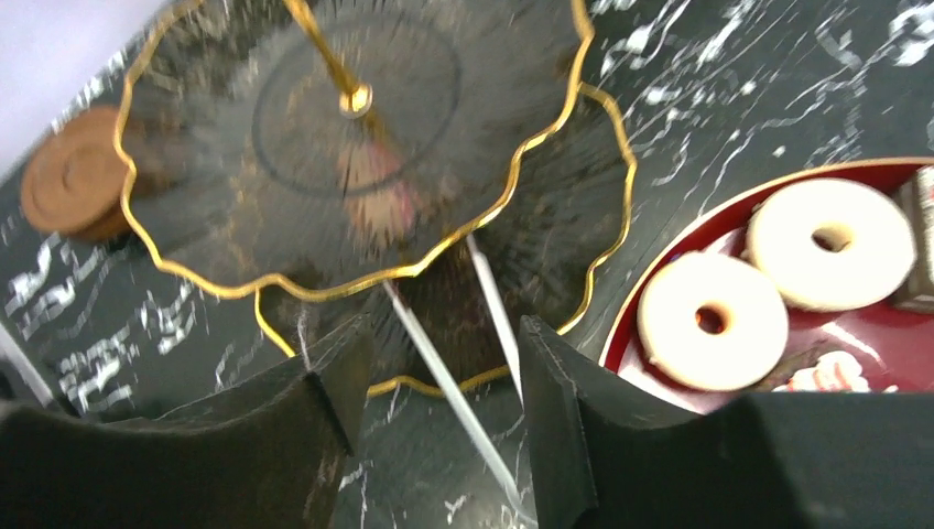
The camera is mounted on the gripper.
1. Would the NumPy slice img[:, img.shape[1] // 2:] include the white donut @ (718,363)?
Yes
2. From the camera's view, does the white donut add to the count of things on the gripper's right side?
Yes
